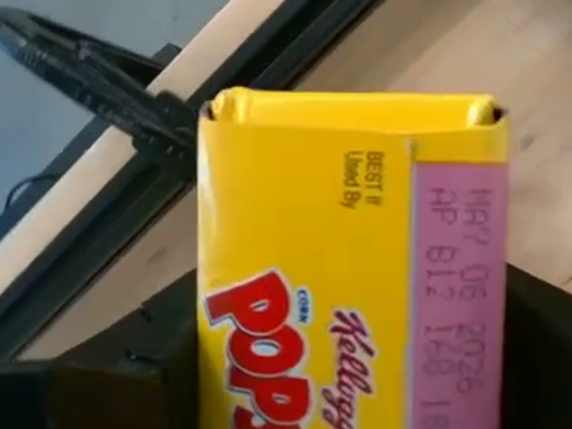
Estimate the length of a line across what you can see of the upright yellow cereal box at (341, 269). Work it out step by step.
True span ≈ 3.9 cm
Edge pixels: (197, 269), (505, 269)
Span in pixels = 505 - 197 = 308 px
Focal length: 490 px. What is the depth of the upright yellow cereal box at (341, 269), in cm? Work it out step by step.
Depth = focal length · true span / span in pixels = 490 · 3.9 / 308 = 6.2 cm
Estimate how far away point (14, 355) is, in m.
0.220
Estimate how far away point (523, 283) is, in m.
0.082
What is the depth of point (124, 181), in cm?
19.3
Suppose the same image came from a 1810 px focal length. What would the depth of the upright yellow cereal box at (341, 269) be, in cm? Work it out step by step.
Depth = focal length · true span / span in pixels = 1810 · 3.9 / 308 = 22.9 cm
